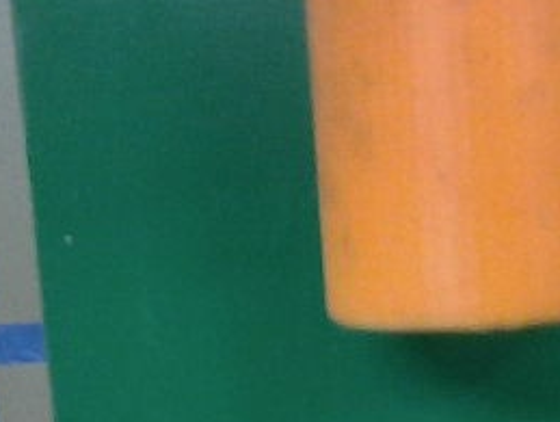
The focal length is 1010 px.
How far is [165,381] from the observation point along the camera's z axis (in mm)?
175

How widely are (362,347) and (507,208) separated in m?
0.05

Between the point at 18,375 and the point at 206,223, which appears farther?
the point at 18,375

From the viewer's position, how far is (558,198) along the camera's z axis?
12.4 centimetres

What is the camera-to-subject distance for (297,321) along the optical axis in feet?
0.56

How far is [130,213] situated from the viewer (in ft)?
0.58

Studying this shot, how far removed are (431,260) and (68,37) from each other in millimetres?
83

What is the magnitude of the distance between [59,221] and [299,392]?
50 millimetres

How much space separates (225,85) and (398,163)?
54mm

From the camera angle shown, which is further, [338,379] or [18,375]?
[18,375]

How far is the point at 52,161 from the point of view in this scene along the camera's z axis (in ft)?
0.59

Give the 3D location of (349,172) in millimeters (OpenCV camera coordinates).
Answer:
(9, -5, 132)

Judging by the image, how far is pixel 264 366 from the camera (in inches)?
6.74

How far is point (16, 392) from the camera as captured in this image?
261 mm

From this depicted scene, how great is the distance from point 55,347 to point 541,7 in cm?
10.2

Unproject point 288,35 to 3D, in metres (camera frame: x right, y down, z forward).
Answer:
(0.002, -0.028, 0.170)

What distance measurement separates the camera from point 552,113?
123mm

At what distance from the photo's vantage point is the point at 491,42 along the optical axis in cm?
12.2

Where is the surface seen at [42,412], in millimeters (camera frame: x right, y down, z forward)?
(-59, 51, 260)

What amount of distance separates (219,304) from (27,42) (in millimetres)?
54
